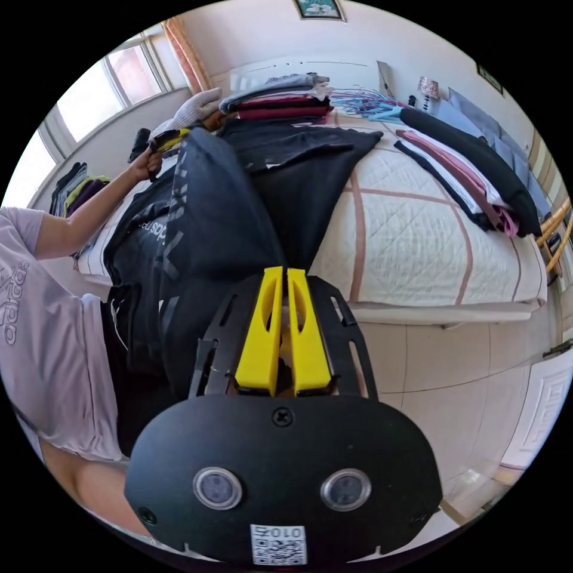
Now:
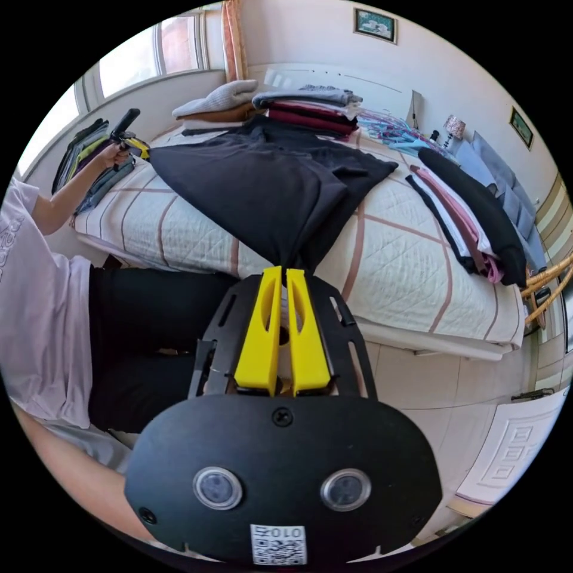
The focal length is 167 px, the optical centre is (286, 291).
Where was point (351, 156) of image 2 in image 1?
[332, 134]
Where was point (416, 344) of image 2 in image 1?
[443, 319]
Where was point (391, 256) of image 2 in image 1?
[399, 229]
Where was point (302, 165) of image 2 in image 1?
[282, 153]
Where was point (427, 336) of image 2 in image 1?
[453, 309]
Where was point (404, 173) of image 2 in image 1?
[392, 140]
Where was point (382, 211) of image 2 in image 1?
[377, 182]
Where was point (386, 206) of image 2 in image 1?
[381, 176]
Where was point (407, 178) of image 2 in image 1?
[396, 145]
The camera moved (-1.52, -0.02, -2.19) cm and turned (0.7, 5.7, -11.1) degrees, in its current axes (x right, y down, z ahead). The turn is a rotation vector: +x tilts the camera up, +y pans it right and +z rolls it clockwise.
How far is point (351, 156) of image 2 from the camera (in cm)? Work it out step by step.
Same point in image 1: (332, 134)
Lens distortion: too large to triangulate
Estimated depth ≈ 30.0 cm
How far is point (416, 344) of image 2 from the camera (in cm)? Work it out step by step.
Same point in image 1: (443, 319)
Lens distortion: too large to triangulate
Estimated depth ≈ 27.8 cm
